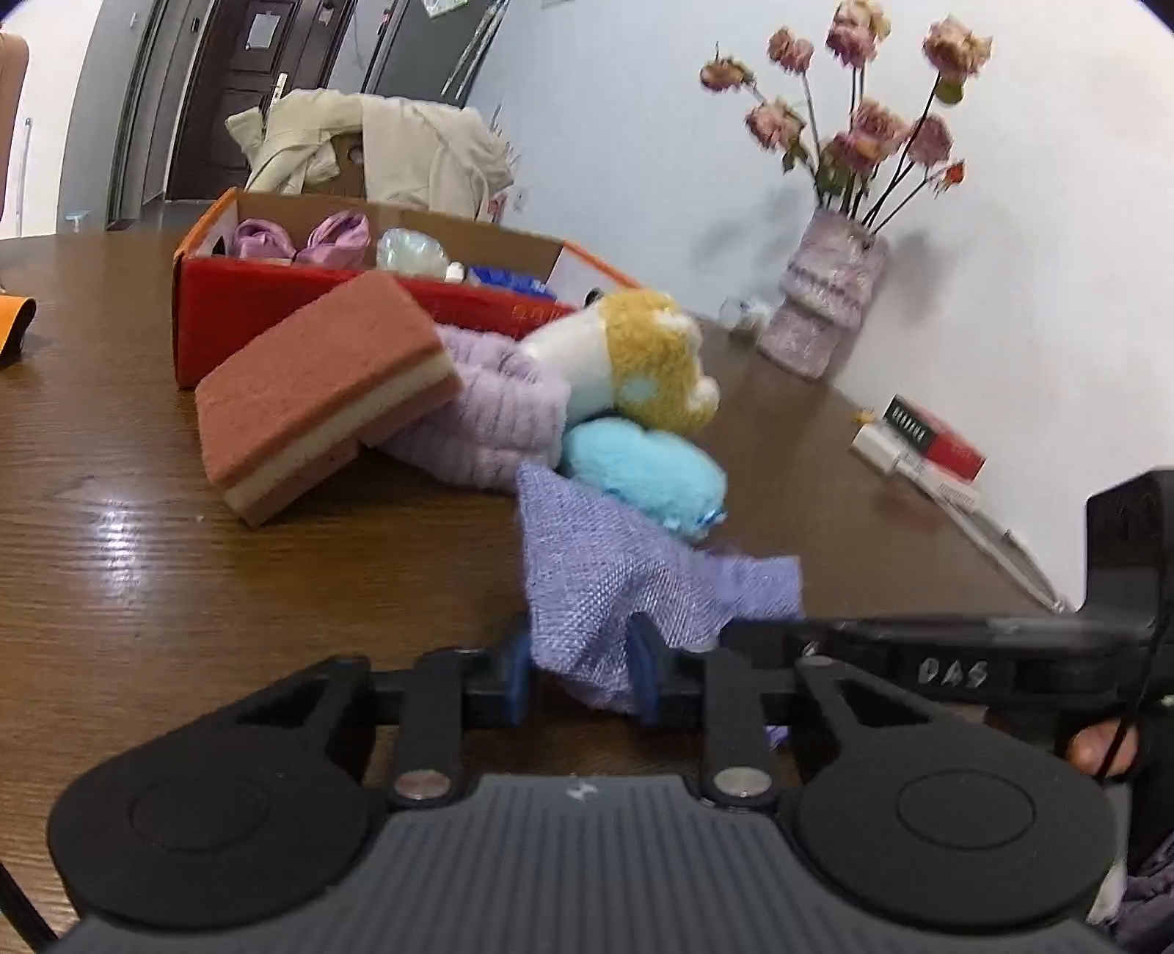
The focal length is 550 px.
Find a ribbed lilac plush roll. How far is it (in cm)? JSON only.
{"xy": [507, 419], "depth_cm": 22.5}
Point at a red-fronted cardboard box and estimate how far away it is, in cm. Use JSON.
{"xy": [226, 299], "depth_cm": 20.6}
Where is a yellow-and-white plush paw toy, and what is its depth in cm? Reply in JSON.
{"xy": [625, 352], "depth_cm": 26.8}
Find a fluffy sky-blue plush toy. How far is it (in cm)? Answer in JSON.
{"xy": [654, 472], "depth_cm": 24.6}
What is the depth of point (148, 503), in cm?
16.2
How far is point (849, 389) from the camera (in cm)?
75.9
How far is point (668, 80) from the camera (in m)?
1.06
